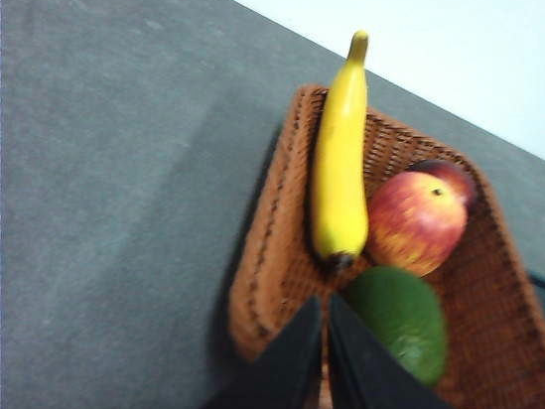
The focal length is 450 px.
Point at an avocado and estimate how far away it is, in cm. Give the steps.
Location: (405, 321)
Edges: (367, 270), (445, 361)
Size in pixels = sqrt((445 - 367)**2 + (361 - 270)**2) = 120 px
Actual size ~ 6.3 cm
Distance = focal length * actual size / size in pixels = 450 * 6.3 / 120 = 23.6 cm
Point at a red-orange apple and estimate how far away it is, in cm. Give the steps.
Location: (417, 221)
Edges: (368, 207), (459, 235)
Size in pixels = sqrt((459 - 368)**2 + (235 - 207)**2) = 95 px
Actual size ~ 6.5 cm
Distance = focal length * actual size / size in pixels = 450 * 6.5 / 95 = 30.8 cm
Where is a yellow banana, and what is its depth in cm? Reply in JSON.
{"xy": [340, 175], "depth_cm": 32.1}
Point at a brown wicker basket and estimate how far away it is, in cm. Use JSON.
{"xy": [266, 259], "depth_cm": 21.2}
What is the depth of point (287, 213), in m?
0.27
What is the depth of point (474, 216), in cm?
38.6
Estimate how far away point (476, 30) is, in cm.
67.4
